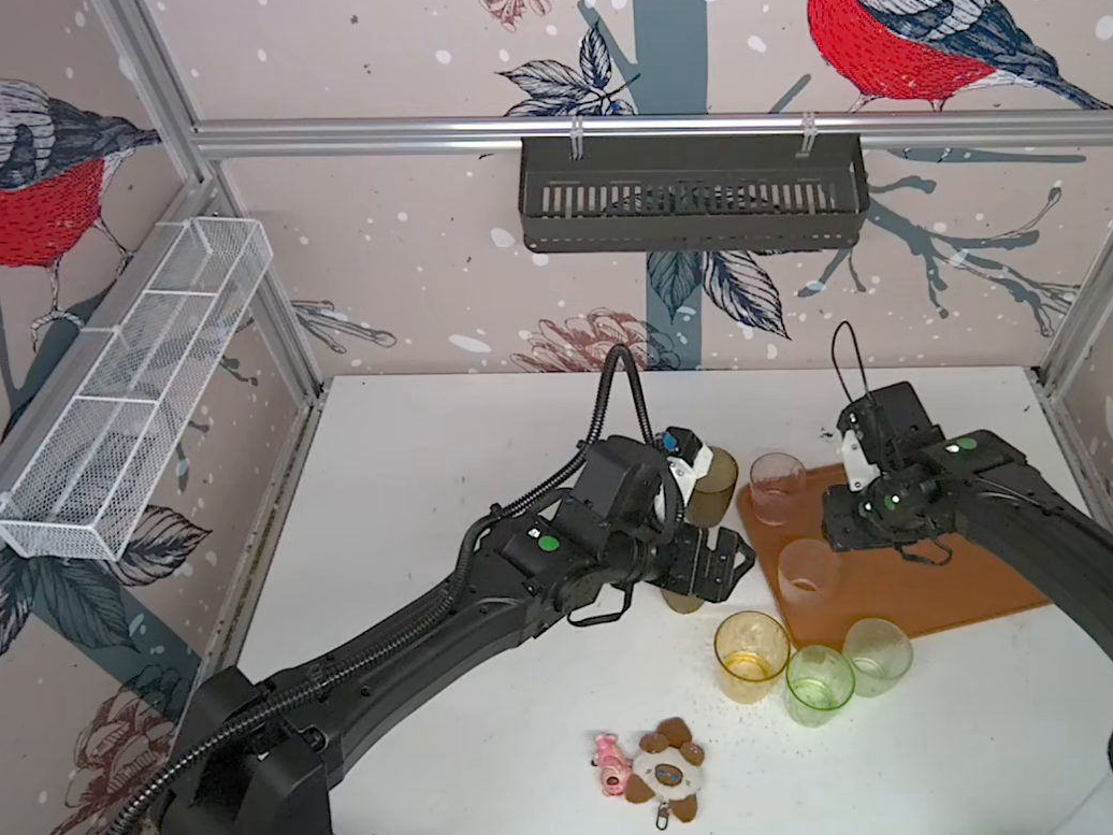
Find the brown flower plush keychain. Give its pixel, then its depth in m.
(667, 767), 0.820 m
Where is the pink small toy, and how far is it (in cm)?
(612, 766), 81.8 cm
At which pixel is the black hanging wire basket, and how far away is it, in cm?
(804, 190), 95.4 cm
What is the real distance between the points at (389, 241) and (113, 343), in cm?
39.7
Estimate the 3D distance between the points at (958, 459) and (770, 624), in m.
0.33
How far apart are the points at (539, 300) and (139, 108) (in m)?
0.53
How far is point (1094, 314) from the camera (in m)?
1.16
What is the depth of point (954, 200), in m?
1.04
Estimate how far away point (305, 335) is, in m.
1.21
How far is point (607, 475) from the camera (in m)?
0.61
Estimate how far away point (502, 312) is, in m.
1.19
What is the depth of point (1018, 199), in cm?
104.0
